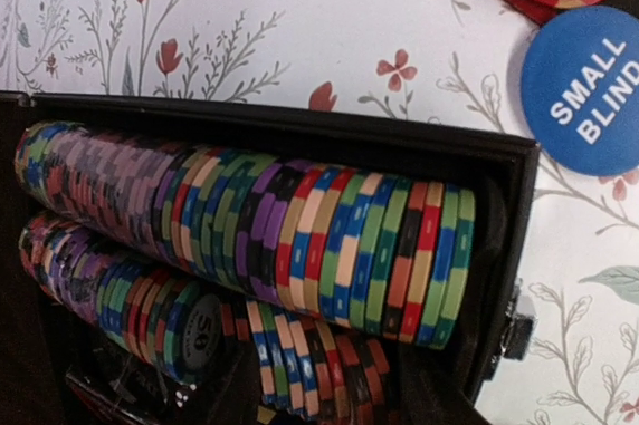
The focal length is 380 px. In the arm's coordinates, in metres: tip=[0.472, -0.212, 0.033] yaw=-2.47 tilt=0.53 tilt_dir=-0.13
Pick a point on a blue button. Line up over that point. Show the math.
Blue button: pixel (599, 76)
Spot straight below the gripper: (327, 357)
Gap right in the image ≈ 0.072 m
Gap up in the image ≈ 0.077 m
Image right, in the arm's axes = (cos(yaw), sin(yaw)) = (cos(-2.47), sin(-2.47)) = (-0.783, -0.622)
Image up, in the arm's axes = (-sin(yaw), cos(yaw)) = (0.622, -0.783)
Move = gap right × image right + gap up × image up = 0.072 × (-0.783, -0.622) + 0.077 × (0.622, -0.783) = (-0.008, -0.105) m
Goal = tip + move = (0.472, -0.212) + (-0.008, -0.105) = (0.464, -0.317) m
Distance to move = √((-0.008)² + (-0.105)²) = 0.105 m
Lined up before moving (within 0.02 m)? 0.105 ≥ 0.02, so no
